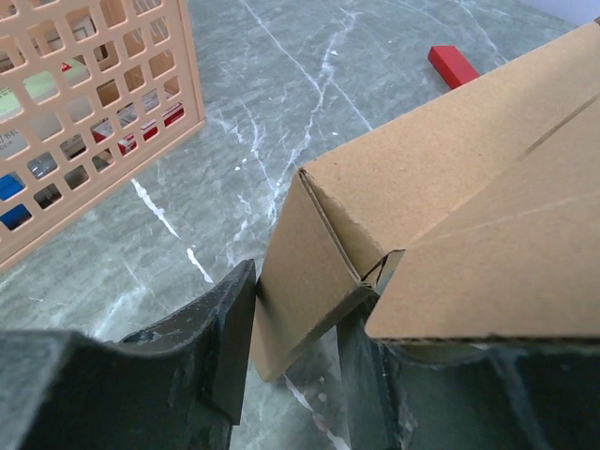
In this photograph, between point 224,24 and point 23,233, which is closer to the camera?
point 23,233

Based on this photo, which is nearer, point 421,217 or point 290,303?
point 421,217

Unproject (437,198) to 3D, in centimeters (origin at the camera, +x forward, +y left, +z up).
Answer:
(8.8, -3.3, 0.7)

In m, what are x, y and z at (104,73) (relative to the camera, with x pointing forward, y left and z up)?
(0.216, 0.116, 0.091)

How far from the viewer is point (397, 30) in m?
0.45

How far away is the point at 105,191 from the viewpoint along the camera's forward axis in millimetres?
259

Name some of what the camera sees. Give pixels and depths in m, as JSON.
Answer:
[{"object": "small red block", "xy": [455, 66], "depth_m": 0.379}]

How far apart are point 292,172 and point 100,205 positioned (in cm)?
14.1

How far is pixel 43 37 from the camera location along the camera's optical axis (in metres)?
0.19

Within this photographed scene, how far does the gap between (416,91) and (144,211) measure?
284 millimetres

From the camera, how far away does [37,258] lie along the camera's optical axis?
0.23 meters

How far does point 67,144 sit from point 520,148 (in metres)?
0.24

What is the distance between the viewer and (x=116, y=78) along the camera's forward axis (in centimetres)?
22.4

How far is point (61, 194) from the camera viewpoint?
0.764ft

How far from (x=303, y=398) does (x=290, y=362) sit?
57 mm

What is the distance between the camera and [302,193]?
0.09 metres

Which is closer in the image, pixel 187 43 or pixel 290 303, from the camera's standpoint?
pixel 290 303

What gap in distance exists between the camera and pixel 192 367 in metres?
0.07
